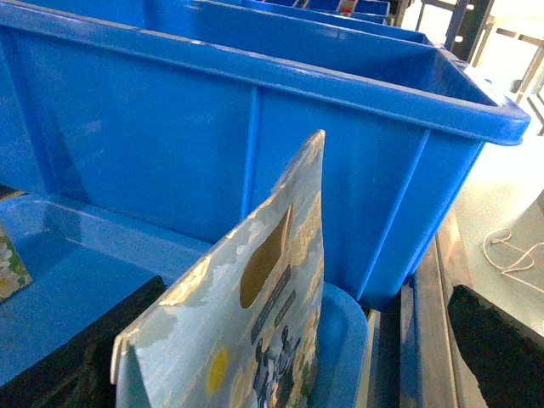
Along the gripper's pointing direction, would the deep blue bin near (134, 93) lie beyond a 300 millimeters advance?
(A) No (B) Yes
A
Is the deep blue bin near (134, 93) right of the gripper or left of it?
(A) left (B) right
A
In the robot's wrist image, does the tool tip move up or down to aim at the deep blue bin near (134, 93)?
(A) up (B) down
A
